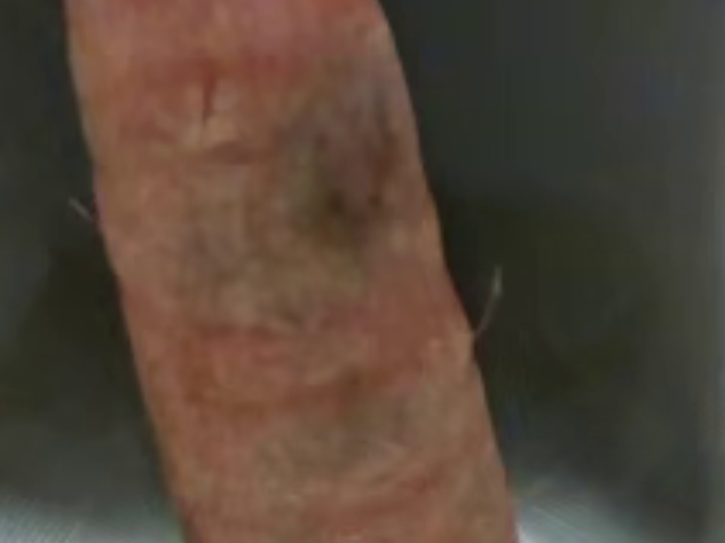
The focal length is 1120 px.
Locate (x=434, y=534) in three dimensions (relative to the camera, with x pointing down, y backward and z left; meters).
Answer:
(0.016, -0.067, -0.004)

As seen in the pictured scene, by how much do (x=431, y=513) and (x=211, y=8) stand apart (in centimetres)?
3.2

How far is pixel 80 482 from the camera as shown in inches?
3.33

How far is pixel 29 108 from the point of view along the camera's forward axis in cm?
7.2

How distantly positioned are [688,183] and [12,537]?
0.06m

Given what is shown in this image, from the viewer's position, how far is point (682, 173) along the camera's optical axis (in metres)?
0.08

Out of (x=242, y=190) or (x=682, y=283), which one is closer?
(x=242, y=190)

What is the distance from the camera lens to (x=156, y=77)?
0.06 m

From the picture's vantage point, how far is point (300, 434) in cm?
6.2

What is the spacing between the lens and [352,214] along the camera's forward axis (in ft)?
0.20

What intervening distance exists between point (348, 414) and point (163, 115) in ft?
0.06

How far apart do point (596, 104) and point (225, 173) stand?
0.102 feet

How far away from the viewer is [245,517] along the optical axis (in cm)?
6.4

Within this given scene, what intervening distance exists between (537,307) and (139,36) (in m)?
0.04

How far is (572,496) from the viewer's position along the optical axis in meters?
0.09

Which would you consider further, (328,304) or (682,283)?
(682,283)

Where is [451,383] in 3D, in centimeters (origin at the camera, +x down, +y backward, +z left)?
(0.7, -6.6, -0.5)

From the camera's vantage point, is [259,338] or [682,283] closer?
[259,338]

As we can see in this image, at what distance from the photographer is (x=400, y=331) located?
0.206 feet

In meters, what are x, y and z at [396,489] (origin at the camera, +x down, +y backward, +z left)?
(0.013, -0.065, -0.002)
